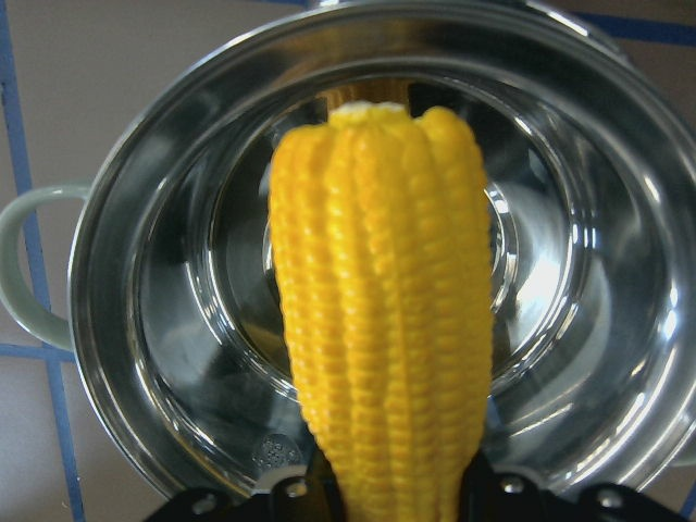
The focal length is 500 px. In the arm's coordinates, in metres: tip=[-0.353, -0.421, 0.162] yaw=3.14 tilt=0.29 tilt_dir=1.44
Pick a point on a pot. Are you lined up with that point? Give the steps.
Pot: pixel (163, 401)
Spot straight below the gripper: (380, 252)
Offset right in the image ≈ -0.093 m
Offset up in the image ≈ -0.019 m
Image right, in the arm's axes = (cos(yaw), sin(yaw)) = (cos(3.14), sin(3.14)) = (-1.000, 0.002)
Image up, in the arm's axes = (-sin(yaw), cos(yaw)) = (-0.002, -1.000)
Move = offset right · image right + offset up · image up = -0.093 · (-1.000, 0.002) + (-0.019) · (-0.002, -1.000) = (0.093, 0.019) m
New position = tip + move = (-0.353, -0.421) + (0.093, 0.019) = (-0.260, -0.402) m
Length of the move = √(0.093² + 0.019²) = 0.095 m
Lined up (within 0.02 m)? 0.095 ≥ 0.02, so no
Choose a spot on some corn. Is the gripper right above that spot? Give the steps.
Corn: pixel (377, 206)
Spot straight below the gripper: (380, 252)
Offset right in the image ≈ -0.004 m
Offset up in the image ≈ 0.085 m
Image right, in the arm's axes = (cos(yaw), sin(yaw)) = (cos(3.14), sin(3.14)) = (-1.000, 0.002)
Image up, in the arm's axes = (-sin(yaw), cos(yaw)) = (-0.002, -1.000)
Move = offset right · image right + offset up · image up = -0.004 · (-1.000, 0.002) + 0.085 · (-0.002, -1.000) = (0.004, -0.085) m
New position = tip + move = (-0.353, -0.421) + (0.004, -0.085) = (-0.349, -0.506) m
Length of the move = √(0.004² + (-0.085)²) = 0.085 m
Lined up (within 0.02 m)? 0.085 ≥ 0.02, so no
